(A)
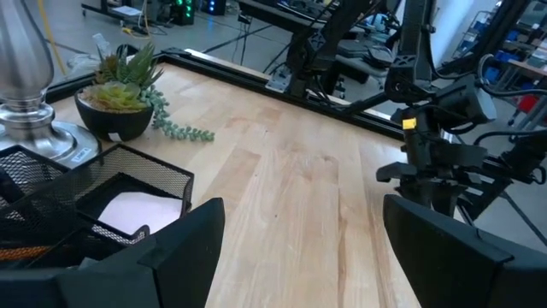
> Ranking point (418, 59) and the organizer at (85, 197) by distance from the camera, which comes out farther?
point (418, 59)
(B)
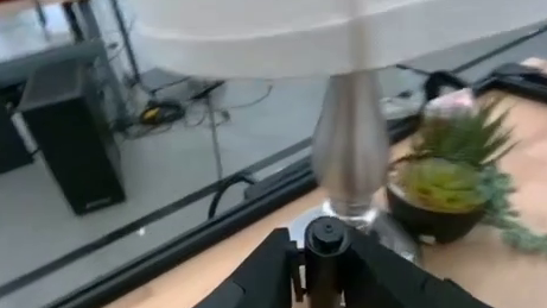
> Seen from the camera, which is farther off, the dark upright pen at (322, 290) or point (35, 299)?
point (35, 299)
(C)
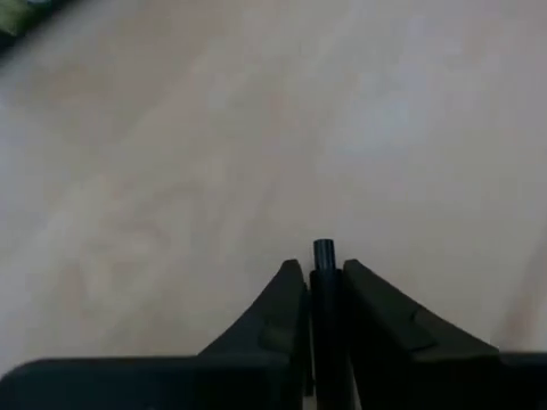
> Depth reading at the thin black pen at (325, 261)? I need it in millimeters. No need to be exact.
105 millimetres
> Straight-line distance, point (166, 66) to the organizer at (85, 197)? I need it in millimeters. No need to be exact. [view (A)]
500 millimetres
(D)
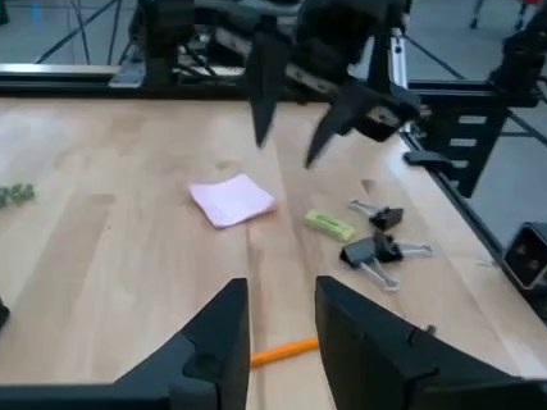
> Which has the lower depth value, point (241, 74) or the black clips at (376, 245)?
the black clips at (376, 245)
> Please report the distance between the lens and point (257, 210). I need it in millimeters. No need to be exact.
432 millimetres
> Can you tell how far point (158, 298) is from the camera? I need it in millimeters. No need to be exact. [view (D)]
326 millimetres
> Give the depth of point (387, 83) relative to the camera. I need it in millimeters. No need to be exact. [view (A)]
482 millimetres
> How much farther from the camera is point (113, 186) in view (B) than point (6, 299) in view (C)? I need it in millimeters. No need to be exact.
1852 millimetres
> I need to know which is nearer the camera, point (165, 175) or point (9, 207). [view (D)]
point (9, 207)
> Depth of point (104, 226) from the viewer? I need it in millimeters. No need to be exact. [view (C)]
123 millimetres
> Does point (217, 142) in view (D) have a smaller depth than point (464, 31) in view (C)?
no
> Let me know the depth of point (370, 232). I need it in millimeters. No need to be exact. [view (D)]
421 millimetres
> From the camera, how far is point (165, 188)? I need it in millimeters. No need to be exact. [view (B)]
2038 millimetres
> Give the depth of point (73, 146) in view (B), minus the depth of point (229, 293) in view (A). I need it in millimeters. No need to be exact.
1527 millimetres
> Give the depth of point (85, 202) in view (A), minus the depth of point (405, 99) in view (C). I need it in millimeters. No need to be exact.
169 millimetres
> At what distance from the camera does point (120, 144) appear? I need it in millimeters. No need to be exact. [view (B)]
2499 millimetres
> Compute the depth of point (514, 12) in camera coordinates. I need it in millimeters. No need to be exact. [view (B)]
109 millimetres
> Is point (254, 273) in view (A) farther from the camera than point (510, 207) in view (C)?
yes
